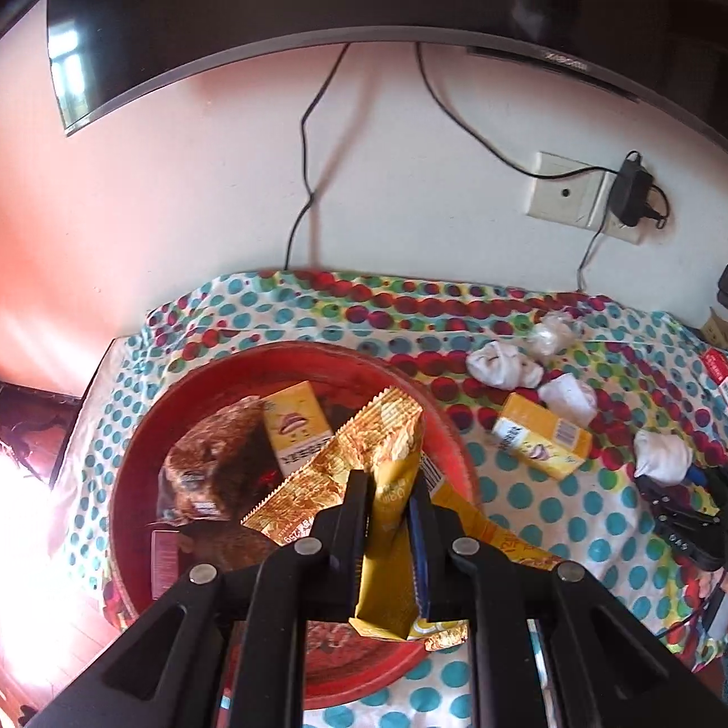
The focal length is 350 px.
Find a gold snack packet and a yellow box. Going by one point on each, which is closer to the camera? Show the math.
Gold snack packet: pixel (393, 490), depth ~ 10.2 cm
Yellow box: pixel (297, 429), depth ~ 28.8 cm
Depths: 10.2 < 28.8
Answer: gold snack packet
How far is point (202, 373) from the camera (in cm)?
31.2
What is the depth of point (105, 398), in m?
0.508
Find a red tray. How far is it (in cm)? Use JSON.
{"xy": [134, 471], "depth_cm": 26.0}
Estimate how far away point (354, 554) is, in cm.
7.6
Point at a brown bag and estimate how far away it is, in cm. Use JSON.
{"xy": [212, 465], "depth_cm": 23.0}
